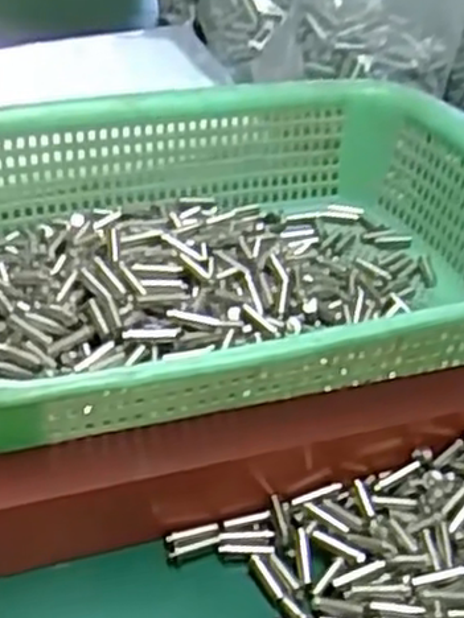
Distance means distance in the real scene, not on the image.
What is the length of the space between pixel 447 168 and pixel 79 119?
0.645 ft

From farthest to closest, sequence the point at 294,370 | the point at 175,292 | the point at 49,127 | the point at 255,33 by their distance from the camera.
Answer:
the point at 255,33 > the point at 49,127 > the point at 175,292 > the point at 294,370

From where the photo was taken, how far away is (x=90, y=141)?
0.47 metres

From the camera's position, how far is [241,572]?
32.9 cm

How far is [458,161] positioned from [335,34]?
14.7 centimetres

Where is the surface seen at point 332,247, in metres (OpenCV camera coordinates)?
(0.056, -0.034, 0.492)

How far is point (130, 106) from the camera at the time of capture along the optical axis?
0.47 meters

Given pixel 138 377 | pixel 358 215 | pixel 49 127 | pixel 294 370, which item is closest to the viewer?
pixel 138 377

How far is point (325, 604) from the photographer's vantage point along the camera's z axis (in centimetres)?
30.7

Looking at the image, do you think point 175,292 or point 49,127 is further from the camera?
point 49,127

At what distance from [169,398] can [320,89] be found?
0.25 meters

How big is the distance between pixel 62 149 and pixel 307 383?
0.20m

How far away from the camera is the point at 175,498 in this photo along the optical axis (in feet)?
1.11

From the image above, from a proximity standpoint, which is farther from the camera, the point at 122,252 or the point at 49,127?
the point at 49,127

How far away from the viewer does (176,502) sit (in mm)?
339

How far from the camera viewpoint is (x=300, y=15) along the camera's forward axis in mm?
578

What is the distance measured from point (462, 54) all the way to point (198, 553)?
41.2 centimetres

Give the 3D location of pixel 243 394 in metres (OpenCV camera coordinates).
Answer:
(0.005, 0.033, 0.339)

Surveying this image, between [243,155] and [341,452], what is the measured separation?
212 millimetres

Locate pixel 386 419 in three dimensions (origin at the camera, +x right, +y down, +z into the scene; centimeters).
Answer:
(6.1, 4.4, 34.5)

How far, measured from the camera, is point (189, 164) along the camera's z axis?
503 millimetres

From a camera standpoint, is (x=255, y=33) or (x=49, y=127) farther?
(x=255, y=33)

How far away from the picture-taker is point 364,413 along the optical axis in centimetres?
34.7
